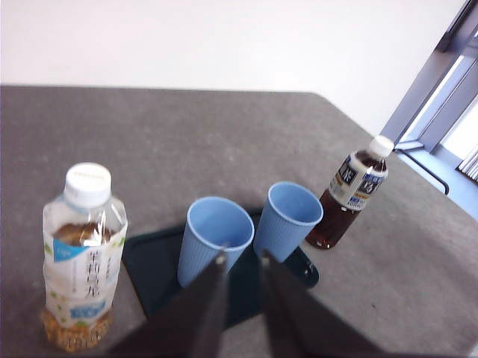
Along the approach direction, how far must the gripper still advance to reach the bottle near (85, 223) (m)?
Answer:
0.12 m ahead.
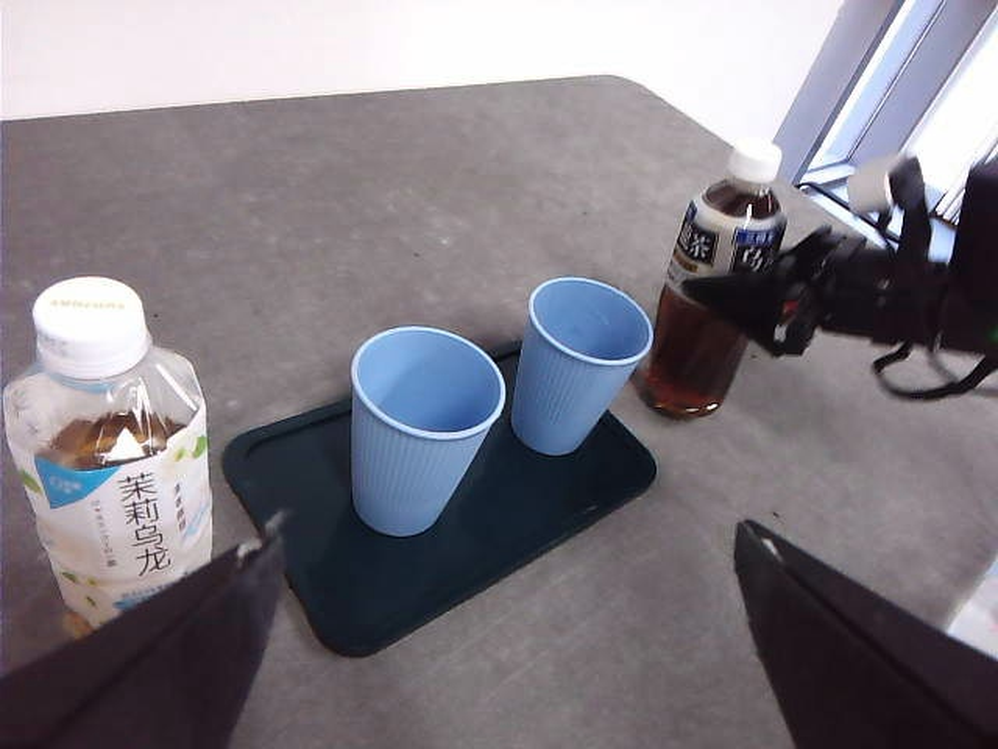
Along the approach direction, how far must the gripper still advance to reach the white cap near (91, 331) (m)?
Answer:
0.10 m ahead.
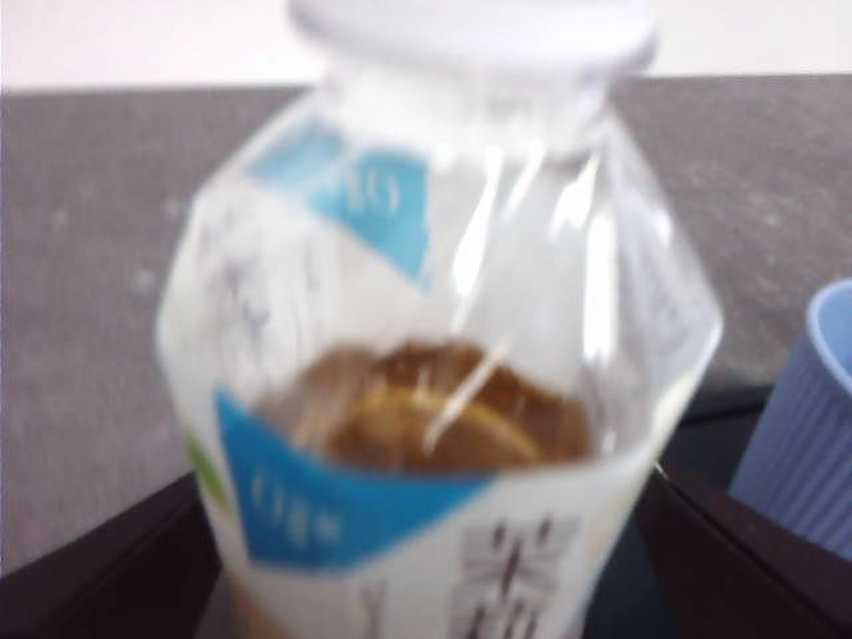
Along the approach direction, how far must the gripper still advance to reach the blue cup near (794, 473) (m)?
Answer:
0.04 m ahead.
